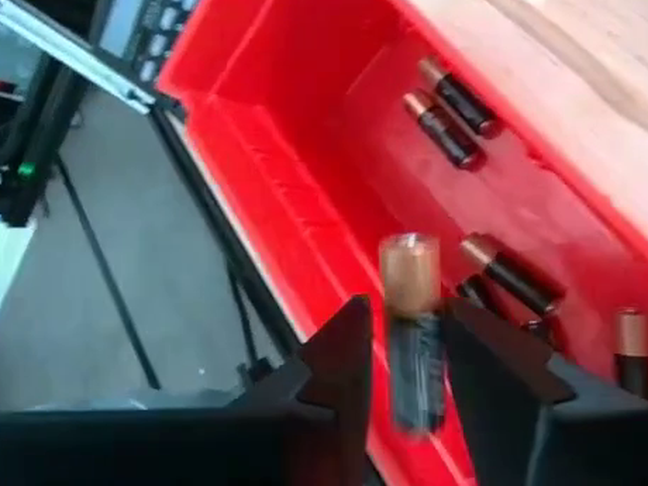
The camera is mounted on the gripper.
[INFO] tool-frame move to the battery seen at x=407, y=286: Left: 0.2 centimetres, up: 0.9 centimetres, back: 0.4 centimetres
